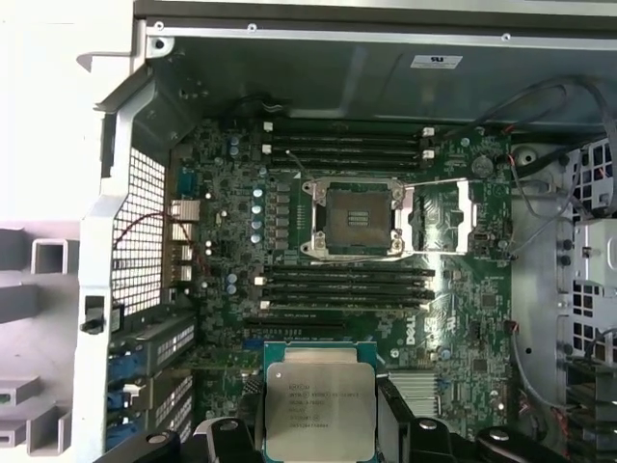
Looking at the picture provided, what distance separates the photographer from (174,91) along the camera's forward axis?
9.85 inches

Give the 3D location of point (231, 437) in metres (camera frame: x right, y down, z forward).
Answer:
(-0.020, 0.053, 0.099)

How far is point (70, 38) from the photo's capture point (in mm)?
372

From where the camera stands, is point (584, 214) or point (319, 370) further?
point (584, 214)

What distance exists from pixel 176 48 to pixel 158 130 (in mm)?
67

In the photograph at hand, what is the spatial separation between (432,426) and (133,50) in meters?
0.221

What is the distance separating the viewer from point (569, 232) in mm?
362

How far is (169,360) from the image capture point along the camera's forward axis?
0.267 metres

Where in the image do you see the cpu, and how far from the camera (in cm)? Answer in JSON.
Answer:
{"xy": [320, 401], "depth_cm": 14.3}

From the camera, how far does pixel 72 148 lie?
14.45 inches

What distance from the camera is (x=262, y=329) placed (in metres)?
0.341

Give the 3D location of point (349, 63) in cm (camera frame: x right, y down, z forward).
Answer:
(2.7, -11.3, 24.8)

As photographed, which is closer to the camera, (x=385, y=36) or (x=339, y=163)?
(x=385, y=36)

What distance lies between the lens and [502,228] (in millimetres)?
351

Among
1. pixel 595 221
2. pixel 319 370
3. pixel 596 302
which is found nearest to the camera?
pixel 319 370

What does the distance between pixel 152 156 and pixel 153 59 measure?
0.316ft

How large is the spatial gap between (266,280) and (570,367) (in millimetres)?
255

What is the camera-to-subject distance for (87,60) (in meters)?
0.209
